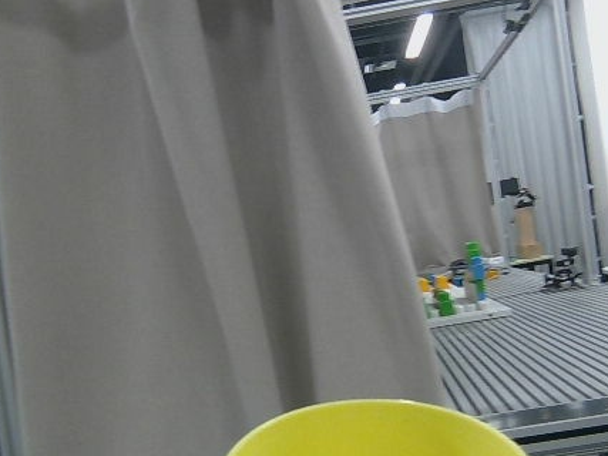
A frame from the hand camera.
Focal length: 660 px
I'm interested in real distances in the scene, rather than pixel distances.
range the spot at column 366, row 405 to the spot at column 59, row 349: 75.1 cm
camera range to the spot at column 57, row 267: 84.4 cm
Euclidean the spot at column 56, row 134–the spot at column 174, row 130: 16.9 cm
